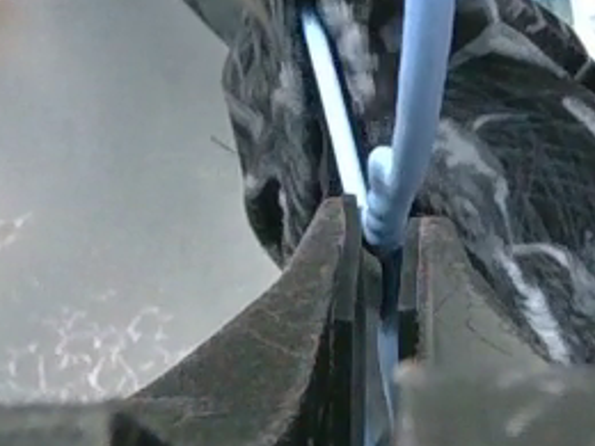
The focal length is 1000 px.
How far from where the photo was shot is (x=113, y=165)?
70.9 cm

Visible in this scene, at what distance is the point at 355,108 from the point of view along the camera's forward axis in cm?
18.3

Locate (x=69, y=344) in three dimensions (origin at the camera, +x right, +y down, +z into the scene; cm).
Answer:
(-14.1, 7.5, 66.8)

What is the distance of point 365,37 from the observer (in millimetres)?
188

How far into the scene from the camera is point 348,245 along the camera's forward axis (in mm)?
124

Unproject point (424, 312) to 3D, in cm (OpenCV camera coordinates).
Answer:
(1.3, 0.9, 10.0)

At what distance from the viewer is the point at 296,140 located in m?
0.202

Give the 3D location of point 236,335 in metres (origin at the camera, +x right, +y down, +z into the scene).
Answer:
(-0.005, 0.010, 0.098)

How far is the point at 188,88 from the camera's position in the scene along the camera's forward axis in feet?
2.320

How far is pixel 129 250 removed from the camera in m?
0.677

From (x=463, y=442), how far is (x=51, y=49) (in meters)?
0.783

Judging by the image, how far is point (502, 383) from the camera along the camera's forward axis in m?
0.034

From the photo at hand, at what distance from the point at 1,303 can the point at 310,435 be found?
0.667m

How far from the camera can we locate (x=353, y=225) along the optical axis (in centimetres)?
13.5
